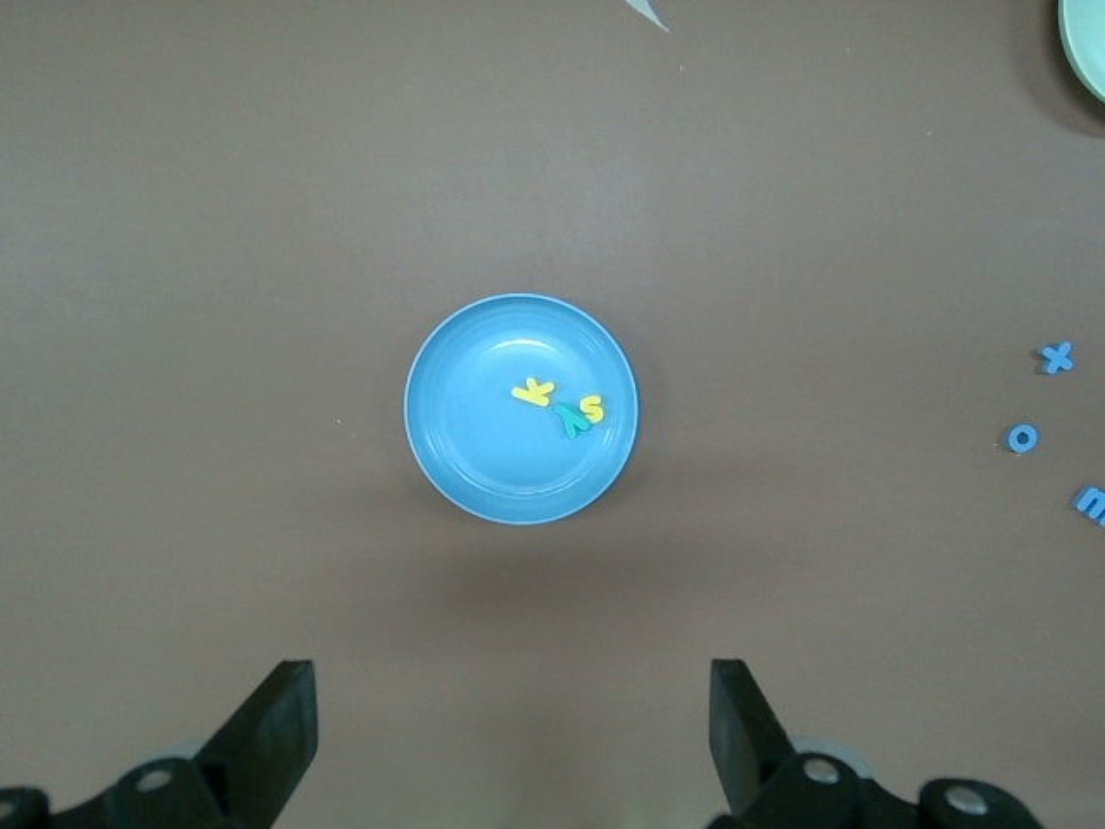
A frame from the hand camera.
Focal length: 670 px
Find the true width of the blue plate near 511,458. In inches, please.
~7.7 in

